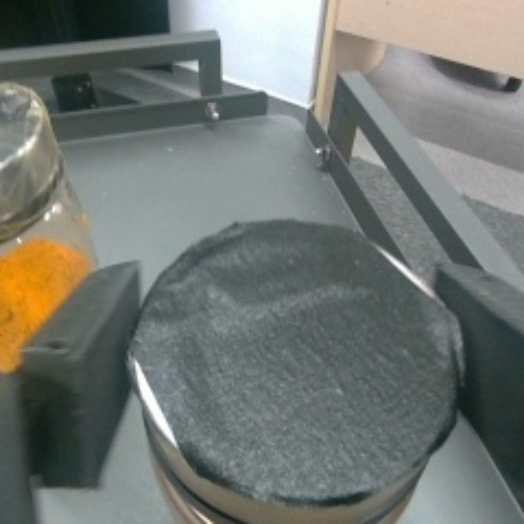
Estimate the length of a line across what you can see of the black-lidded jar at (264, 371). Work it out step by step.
True size ≈ 5.4 cm
Opposite edges: (132, 371), (461, 371)
Size in the image = 461 − 132 = 329 px
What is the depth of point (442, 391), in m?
0.075
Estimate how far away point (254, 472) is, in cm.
6.6
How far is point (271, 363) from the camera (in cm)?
7.7
